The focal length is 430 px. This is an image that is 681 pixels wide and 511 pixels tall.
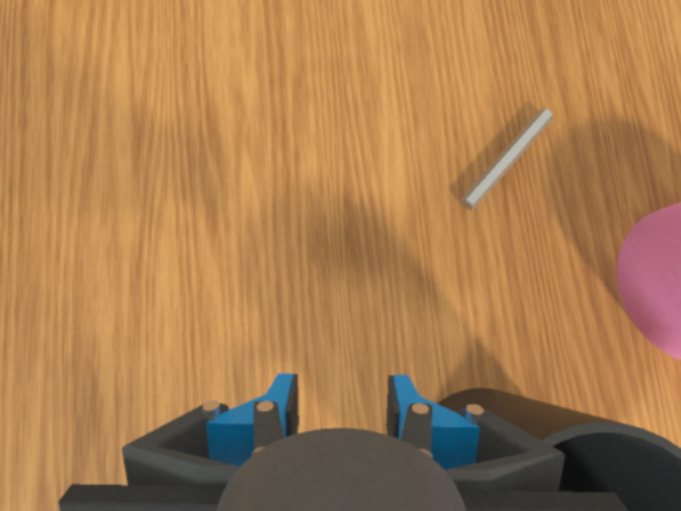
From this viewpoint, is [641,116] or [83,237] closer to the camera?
[83,237]

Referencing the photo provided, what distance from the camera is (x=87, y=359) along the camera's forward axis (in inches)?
8.65

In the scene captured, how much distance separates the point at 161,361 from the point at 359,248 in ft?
0.394

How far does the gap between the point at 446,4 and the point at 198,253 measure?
0.720ft

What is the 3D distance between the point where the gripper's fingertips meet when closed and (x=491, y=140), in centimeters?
18.8

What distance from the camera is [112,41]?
255 mm

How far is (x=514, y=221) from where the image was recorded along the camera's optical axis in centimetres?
25.0

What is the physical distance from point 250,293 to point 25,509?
5.71 inches

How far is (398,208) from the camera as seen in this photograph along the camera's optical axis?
0.247 meters

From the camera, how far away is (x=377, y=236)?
24.3 cm

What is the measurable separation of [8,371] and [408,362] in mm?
204

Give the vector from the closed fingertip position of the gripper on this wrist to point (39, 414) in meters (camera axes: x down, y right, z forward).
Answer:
(0.031, -0.150, 0.070)

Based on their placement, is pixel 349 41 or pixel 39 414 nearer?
pixel 39 414

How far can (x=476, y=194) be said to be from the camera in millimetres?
243

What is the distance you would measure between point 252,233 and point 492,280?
0.137 metres

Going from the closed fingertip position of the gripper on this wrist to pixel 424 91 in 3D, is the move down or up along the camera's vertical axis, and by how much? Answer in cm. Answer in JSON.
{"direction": "up", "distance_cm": 14.8}

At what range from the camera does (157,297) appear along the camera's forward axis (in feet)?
0.748

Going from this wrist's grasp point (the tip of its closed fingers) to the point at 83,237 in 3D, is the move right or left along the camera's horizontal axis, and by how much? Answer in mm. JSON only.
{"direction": "left", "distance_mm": 139}

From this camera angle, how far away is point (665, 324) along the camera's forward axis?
0.730 ft

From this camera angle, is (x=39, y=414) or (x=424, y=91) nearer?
(x=39, y=414)

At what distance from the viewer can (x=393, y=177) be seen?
0.821ft

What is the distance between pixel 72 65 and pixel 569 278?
312mm

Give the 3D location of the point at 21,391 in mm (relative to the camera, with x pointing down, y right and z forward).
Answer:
(68, -159, 215)

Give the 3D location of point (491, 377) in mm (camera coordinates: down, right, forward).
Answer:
(66, 81, 232)

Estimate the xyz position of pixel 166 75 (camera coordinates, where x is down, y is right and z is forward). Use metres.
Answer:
(-0.106, -0.102, 0.253)
